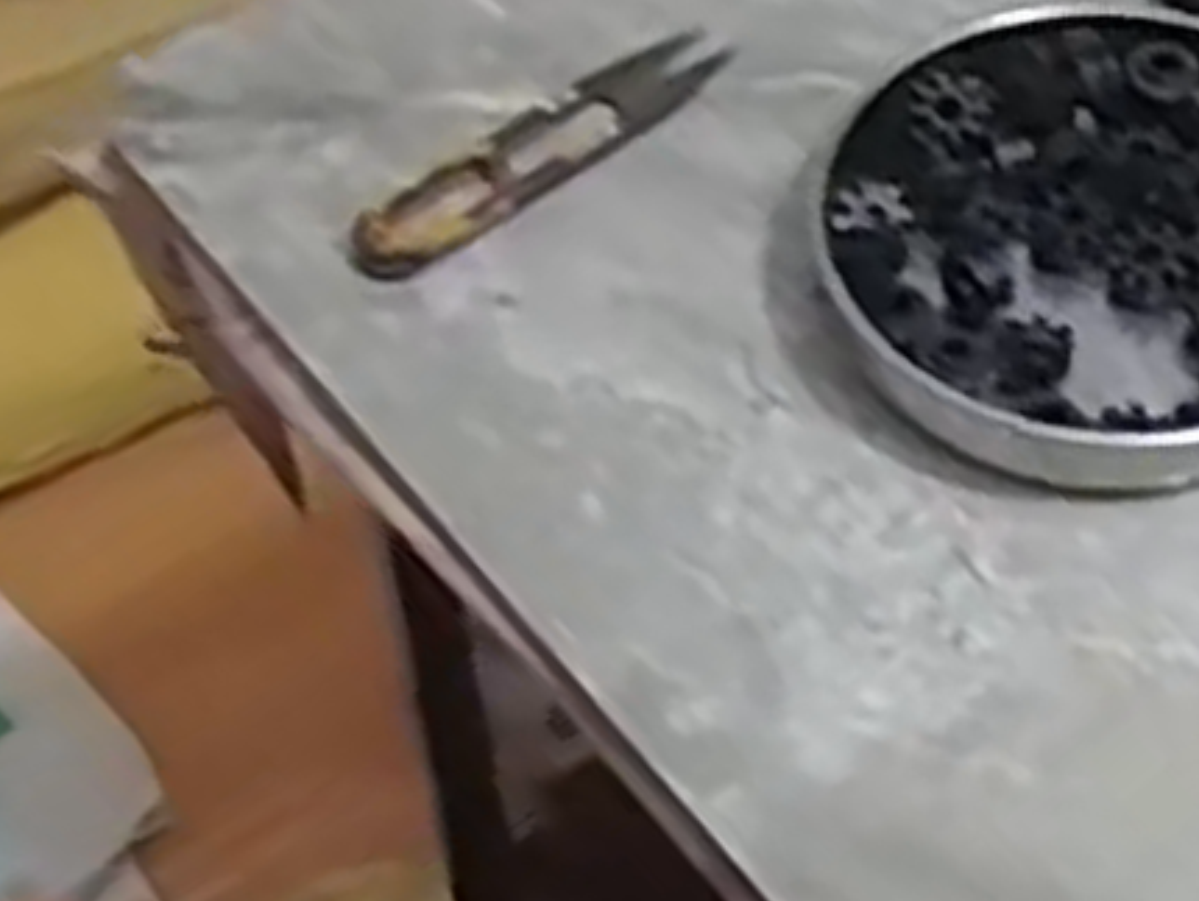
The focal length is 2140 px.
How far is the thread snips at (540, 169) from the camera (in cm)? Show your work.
Edges: (360, 272), (721, 47)
Real span ≈ 11.1 cm
Apparent span = √((721 - 360)² + (272 - 47)²) = 425 px
Distance from the camera = focal length × real span / apparent span = 2140 × 11.1 / 425 = 55.9 cm
